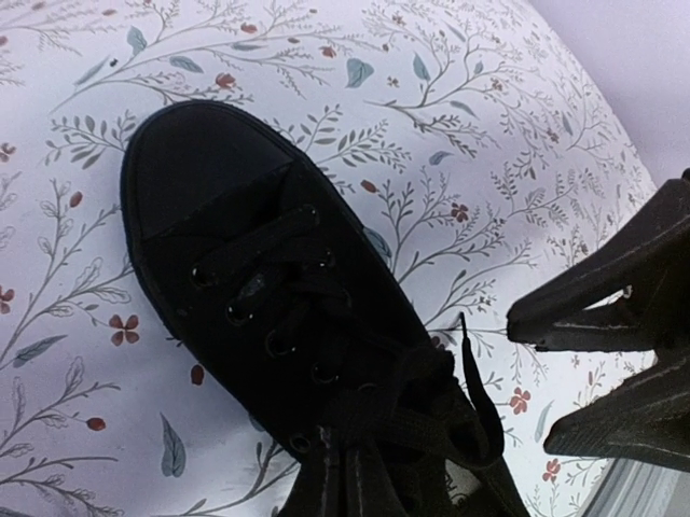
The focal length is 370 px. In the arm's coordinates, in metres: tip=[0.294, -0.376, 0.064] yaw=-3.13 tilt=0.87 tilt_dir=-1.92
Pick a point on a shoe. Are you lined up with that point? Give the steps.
Shoe: pixel (262, 271)
Where the gripper would land if lowered straight down: (288, 419)
Offset right in the image ≈ -0.022 m
Offset up in the image ≈ 0.050 m
Image right, in the arm's axes = (cos(yaw), sin(yaw)) = (cos(-3.13), sin(-3.13)) = (-1.000, -0.012)
Image up, in the arm's axes = (-sin(yaw), cos(yaw)) = (0.012, -1.000)
Move = offset right × image right + offset up × image up = -0.022 × (-1.000, -0.012) + 0.050 × (0.012, -1.000) = (0.023, -0.050) m
Goal = tip + move = (0.294, -0.376) + (0.023, -0.050) = (0.317, -0.426) m
Distance to move = √(0.023² + (-0.050)²) = 0.055 m
Lined up (within 0.02 m)? 0.055 ≥ 0.02, so no
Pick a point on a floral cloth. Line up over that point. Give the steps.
Floral cloth: pixel (487, 167)
Where the gripper would land if lowered straight down: (288, 419)
Offset right in the image ≈ 0.135 m
Offset up in the image ≈ 0.158 m
Image right, in the arm's axes = (cos(yaw), sin(yaw)) = (cos(-3.13), sin(-3.13)) = (-1.000, -0.012)
Image up, in the arm's axes = (-sin(yaw), cos(yaw)) = (0.012, -1.000)
Move = offset right × image right + offset up × image up = 0.135 × (-1.000, -0.012) + 0.158 × (0.012, -1.000) = (-0.133, -0.160) m
Goal = tip + move = (0.294, -0.376) + (-0.133, -0.160) = (0.161, -0.536) m
Distance to move = √((-0.133)² + (-0.160)²) = 0.208 m
Lined up already (within 0.02 m)? 0.208 ≥ 0.02, so no
